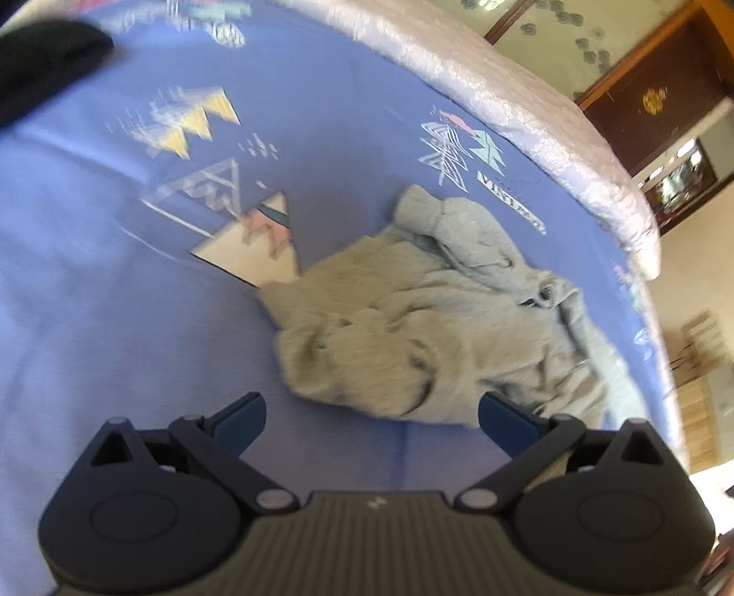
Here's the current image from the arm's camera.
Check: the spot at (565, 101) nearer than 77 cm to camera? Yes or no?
No
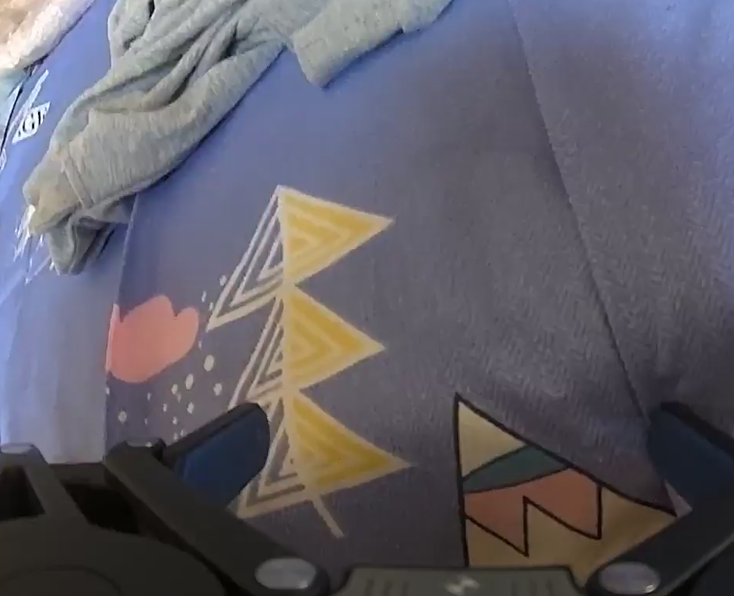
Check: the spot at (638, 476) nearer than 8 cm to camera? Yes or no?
No
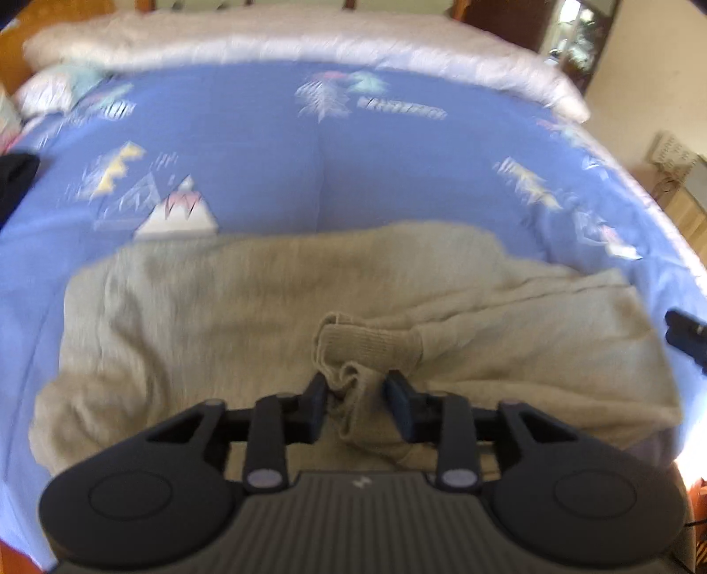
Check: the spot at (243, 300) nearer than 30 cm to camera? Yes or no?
Yes
